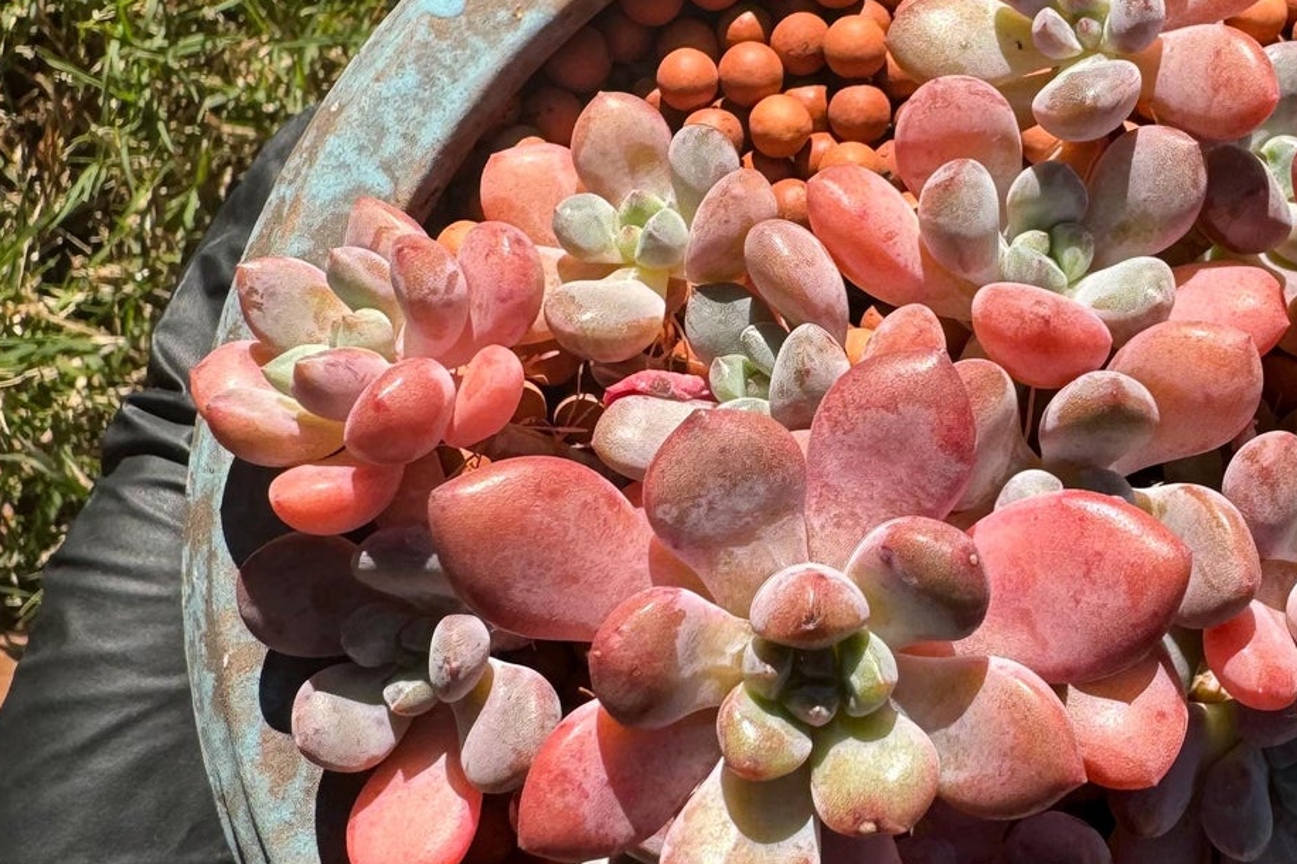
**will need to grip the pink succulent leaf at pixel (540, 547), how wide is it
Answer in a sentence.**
A gripper closing on the pink succulent leaf at pixel (540, 547) needs an opening of about 1.6 centimeters.

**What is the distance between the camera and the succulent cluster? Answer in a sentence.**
The distance between the lens and the succulent cluster is 27.5 centimeters.

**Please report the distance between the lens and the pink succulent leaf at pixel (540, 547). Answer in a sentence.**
Looking through the camera, the pink succulent leaf at pixel (540, 547) is about 27.3 centimeters away.

